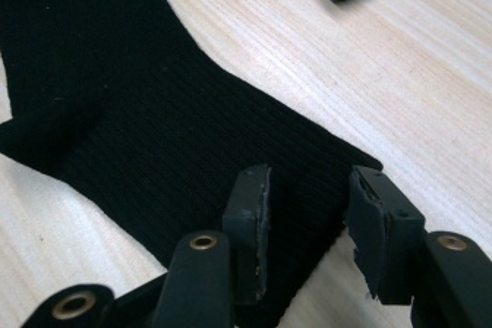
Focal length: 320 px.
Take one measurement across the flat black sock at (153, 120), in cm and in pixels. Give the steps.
True size ≈ 7.2 cm
Edges: (95, 202), (203, 53)
Apparent size = √((203 - 95)² + (202 - 53)²) = 184 px
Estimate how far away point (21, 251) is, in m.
0.12
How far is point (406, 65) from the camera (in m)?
0.14
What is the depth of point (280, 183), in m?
0.10
